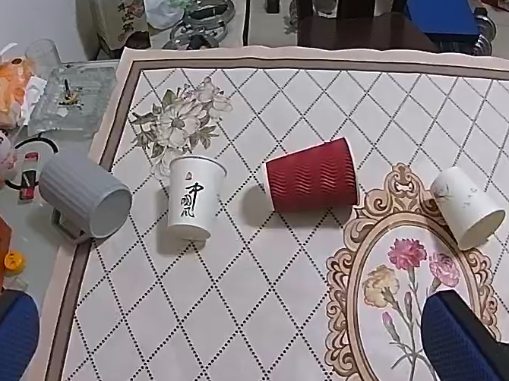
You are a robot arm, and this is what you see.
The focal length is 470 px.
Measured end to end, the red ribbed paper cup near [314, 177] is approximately 105 millimetres.
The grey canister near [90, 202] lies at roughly 529 millimetres from the camera.
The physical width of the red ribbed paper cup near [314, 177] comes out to 72 millimetres.
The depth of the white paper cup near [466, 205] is 493 millimetres.
